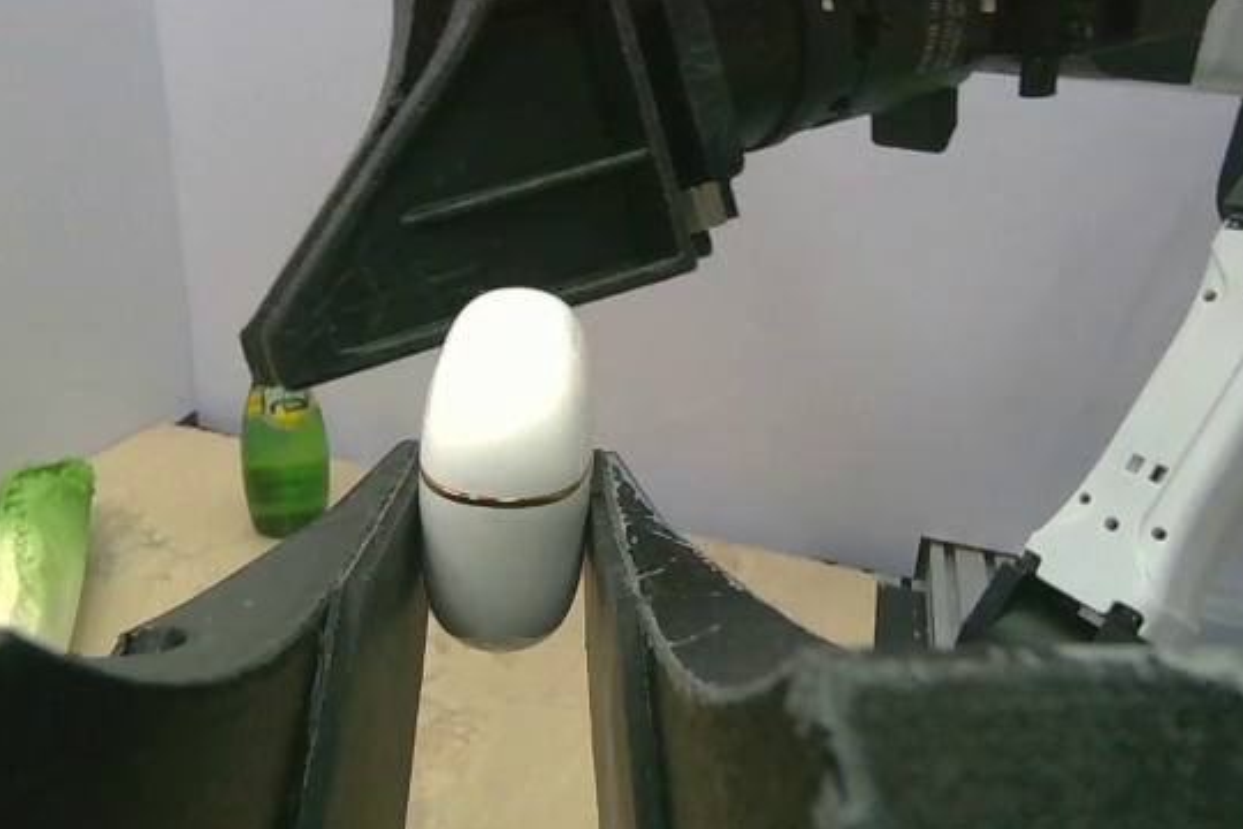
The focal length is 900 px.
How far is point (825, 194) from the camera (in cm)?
67.5
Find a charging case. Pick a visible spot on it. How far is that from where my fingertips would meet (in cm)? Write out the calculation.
Where the fingertips would meet: pixel (508, 478), depth ~ 14.8 cm
Charging case: pixel (500, 461), depth ~ 10.7 cm
Forward = object depth - fingertip depth = 10.7 - 14.8 = -4.1 cm
Right of the fingertips ~ 0.1 cm
Down from the fingertips ~ -0.9 cm
Straight-line distance = sqrt(forward**2 + right**2 + down**2) = sqrt((-4.1)**2 + 0.1**2 + (-0.9)**2) = 4.2 cm
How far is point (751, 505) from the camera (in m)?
0.768
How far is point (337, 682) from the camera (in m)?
0.075
